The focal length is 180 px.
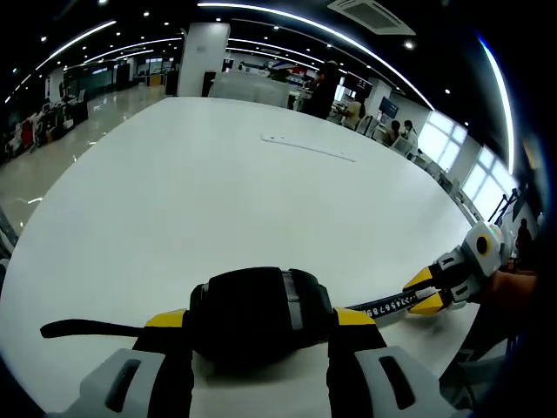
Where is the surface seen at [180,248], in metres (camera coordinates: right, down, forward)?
(-0.090, 0.028, 0.171)

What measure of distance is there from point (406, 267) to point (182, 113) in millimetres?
684

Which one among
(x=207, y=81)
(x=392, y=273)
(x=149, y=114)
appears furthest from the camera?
(x=207, y=81)

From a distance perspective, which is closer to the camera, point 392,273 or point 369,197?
point 392,273

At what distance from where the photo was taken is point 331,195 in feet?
0.992

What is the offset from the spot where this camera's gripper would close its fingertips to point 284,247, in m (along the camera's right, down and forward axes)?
(0.013, -0.029, 0.088)

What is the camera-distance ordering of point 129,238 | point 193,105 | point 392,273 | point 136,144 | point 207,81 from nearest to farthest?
point 129,238 → point 392,273 → point 136,144 → point 193,105 → point 207,81

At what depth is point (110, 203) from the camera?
0.593 ft

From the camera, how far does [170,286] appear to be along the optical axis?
14.1cm

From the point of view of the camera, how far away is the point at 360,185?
1.210ft

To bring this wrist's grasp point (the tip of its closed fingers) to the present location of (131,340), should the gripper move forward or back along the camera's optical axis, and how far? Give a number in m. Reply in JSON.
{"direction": "back", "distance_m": 0.019}

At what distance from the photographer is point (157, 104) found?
1.748 ft

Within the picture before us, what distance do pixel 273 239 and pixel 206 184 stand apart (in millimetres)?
126

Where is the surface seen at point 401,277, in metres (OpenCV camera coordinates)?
(0.191, 0.082, 0.208)

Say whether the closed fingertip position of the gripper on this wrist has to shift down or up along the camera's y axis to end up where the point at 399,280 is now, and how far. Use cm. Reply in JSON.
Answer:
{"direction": "down", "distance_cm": 2.6}

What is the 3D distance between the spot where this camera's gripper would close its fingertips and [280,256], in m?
0.082

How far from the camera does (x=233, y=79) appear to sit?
85.2 centimetres

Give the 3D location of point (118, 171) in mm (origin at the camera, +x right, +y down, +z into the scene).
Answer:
(-253, -83, 226)

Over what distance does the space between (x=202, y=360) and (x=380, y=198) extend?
1.370ft

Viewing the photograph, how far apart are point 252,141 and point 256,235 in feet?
0.869

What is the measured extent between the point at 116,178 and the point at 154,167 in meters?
0.070

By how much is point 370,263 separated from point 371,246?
0.105ft

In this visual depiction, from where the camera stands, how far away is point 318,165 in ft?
1.230

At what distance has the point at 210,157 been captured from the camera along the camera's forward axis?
302 mm

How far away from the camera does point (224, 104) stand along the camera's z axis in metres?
0.625

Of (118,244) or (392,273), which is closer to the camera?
(118,244)

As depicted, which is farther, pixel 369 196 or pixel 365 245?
pixel 369 196
